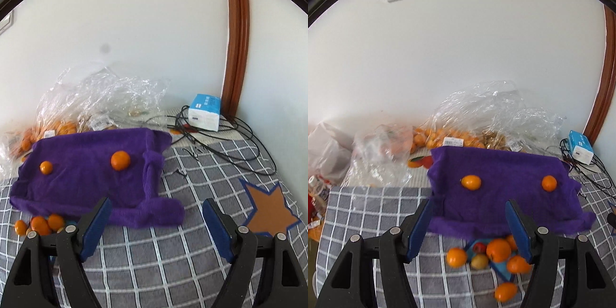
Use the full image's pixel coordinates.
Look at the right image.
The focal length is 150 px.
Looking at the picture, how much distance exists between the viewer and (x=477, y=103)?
1.324 ft

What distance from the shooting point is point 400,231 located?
0.228ft

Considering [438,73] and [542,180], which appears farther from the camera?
[438,73]

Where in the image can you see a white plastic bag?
(324, 152)

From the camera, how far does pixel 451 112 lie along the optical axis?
40.9 cm

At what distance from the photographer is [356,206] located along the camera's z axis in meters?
0.247

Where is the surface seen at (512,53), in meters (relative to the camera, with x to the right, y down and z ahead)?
(0.145, -0.308, 0.343)

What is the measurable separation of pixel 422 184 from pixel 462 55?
0.364 meters

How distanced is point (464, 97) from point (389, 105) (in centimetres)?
25.0

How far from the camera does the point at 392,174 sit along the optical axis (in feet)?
1.001

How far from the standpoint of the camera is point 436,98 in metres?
0.422

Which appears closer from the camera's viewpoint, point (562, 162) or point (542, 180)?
point (542, 180)

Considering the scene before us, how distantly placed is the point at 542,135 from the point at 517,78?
0.675 ft

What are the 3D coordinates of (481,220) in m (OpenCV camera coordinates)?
(0.035, 0.124, 0.252)

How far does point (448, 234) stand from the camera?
22.5 cm

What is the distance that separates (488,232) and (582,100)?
629mm

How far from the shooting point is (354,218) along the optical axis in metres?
0.226
